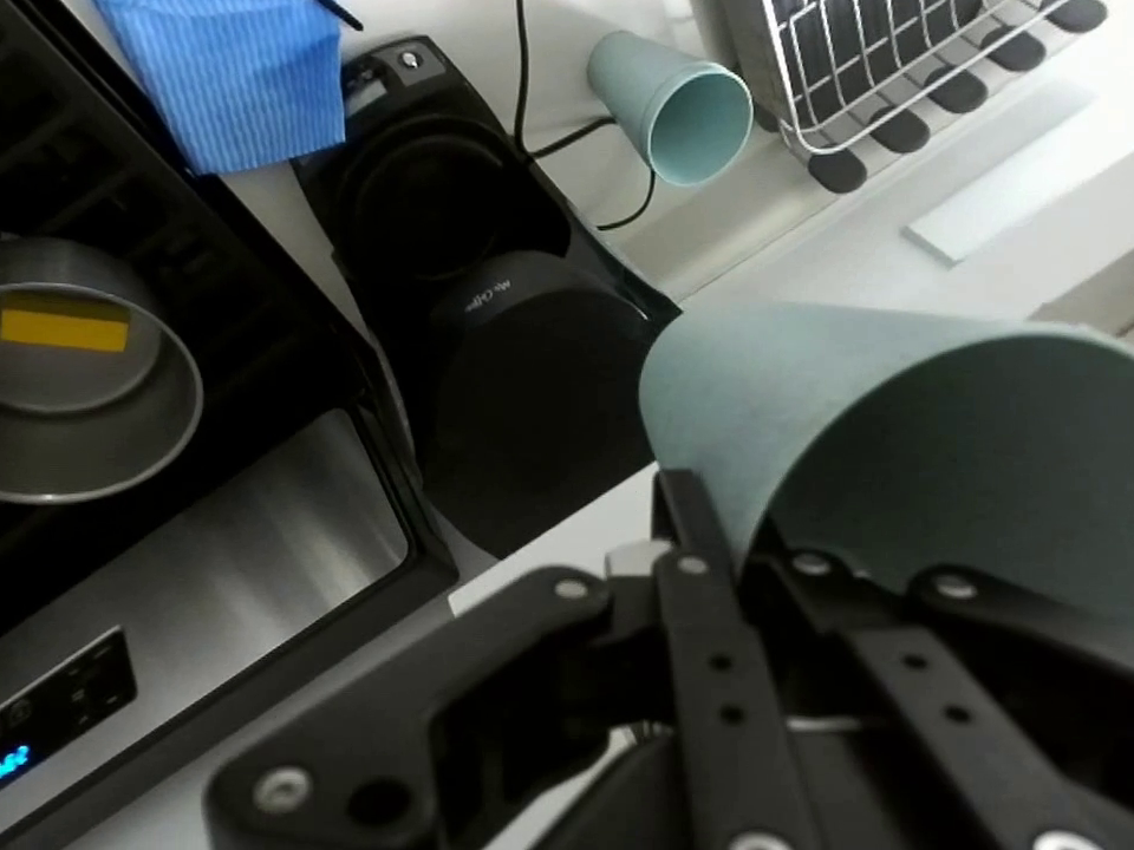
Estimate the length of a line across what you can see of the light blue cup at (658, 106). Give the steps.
Physical size ≈ 7.8 cm
Edge pixels: (627, 136), (709, 61)
Apparent size = sqrt((709 - 627)^2 + (136 - 61)^2) = 111 px
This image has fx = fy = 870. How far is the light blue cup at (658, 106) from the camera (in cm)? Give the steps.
Depth = focal length * physical size / apparent size = 870 * 7.8 / 111 = 61.1 cm
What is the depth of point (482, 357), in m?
0.502
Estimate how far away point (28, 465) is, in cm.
66.1
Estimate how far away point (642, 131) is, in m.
0.647
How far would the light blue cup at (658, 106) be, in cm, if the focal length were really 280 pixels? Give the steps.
Depth = focal length * physical size / apparent size = 280 * 7.8 / 111 = 19.7 cm
